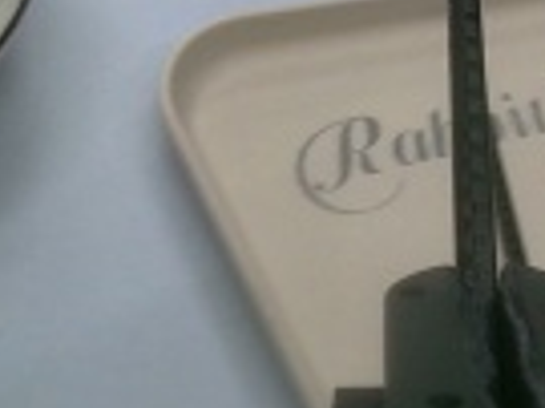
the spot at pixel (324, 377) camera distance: 19.8 cm.
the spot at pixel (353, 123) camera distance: 25.0 cm.
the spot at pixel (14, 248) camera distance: 21.3 cm.
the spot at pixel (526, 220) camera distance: 23.7 cm.
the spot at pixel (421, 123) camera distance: 25.4 cm.
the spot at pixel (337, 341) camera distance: 20.5 cm.
